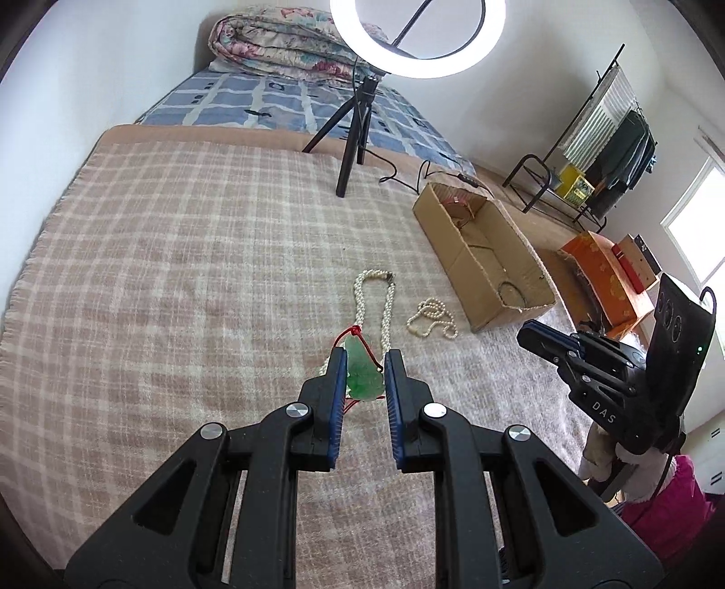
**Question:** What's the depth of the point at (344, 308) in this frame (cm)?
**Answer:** 30.2

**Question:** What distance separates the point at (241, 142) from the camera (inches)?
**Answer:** 16.6

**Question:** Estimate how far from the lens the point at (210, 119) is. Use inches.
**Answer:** 18.7

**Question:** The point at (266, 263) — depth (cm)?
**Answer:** 29.9

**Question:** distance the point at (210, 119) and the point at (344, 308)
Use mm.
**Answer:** 542

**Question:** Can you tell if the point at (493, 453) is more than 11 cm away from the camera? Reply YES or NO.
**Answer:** NO

